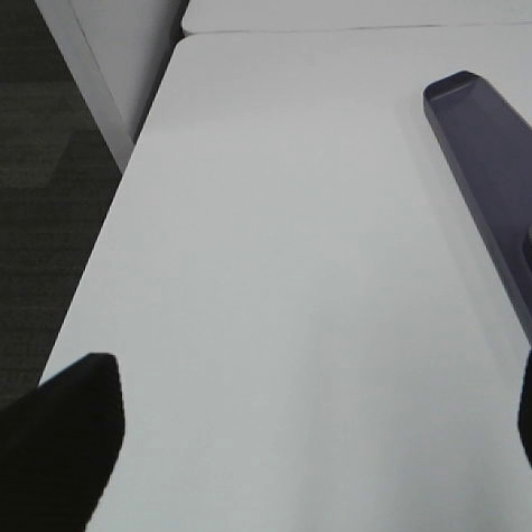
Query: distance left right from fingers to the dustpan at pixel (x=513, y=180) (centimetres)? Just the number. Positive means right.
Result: 17.1
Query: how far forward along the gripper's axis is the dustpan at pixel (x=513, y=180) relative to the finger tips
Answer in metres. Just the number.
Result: 0.362
